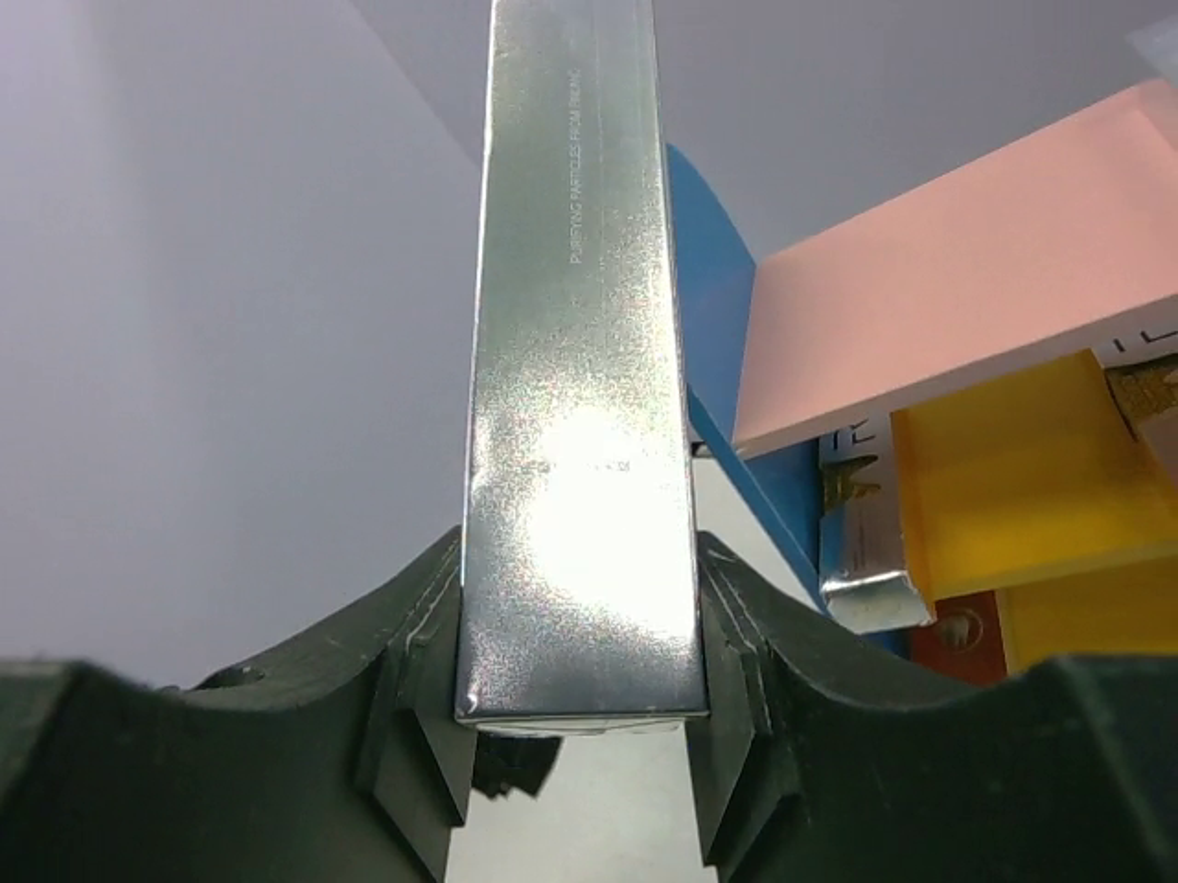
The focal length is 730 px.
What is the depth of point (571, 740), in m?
0.834
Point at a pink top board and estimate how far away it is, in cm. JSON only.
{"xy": [1037, 252], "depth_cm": 32.5}
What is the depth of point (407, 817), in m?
0.089
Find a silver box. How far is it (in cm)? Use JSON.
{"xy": [578, 639], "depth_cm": 11.4}
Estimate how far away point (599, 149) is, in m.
0.153
